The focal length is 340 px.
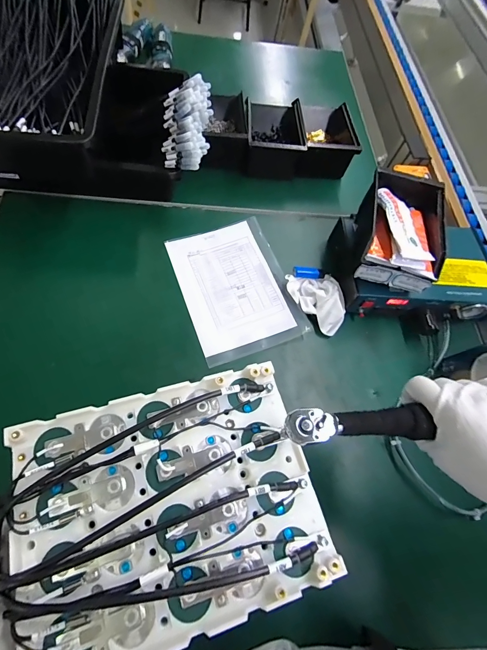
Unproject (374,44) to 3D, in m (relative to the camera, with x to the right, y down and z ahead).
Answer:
(0.371, -0.797, 0.933)

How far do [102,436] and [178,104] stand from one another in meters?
0.498

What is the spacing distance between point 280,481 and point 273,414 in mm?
55

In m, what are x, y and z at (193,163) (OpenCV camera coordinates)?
(-0.079, -0.253, 0.506)

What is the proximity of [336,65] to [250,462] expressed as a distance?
1032mm

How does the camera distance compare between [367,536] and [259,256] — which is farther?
[259,256]

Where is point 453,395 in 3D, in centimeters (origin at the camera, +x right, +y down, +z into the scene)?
(16.3, 5.4, 27.6)

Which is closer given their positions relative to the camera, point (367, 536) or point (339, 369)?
point (367, 536)

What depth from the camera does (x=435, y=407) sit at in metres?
0.278

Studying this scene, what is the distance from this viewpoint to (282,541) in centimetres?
28.6

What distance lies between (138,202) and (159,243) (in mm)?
106

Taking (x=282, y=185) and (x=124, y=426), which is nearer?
(x=124, y=426)

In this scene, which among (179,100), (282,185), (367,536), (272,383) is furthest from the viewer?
(282,185)

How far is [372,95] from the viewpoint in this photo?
3.091 ft

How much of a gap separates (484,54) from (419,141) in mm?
691

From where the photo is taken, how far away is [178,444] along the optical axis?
297mm

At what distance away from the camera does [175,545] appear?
0.883 ft

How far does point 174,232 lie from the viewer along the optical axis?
574 mm

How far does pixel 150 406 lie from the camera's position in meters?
0.307

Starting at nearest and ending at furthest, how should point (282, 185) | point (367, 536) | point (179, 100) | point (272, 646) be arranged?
point (272, 646) → point (367, 536) → point (179, 100) → point (282, 185)

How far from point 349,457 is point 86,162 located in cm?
54.7

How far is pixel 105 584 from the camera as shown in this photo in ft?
0.833

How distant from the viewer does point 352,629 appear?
0.402 meters
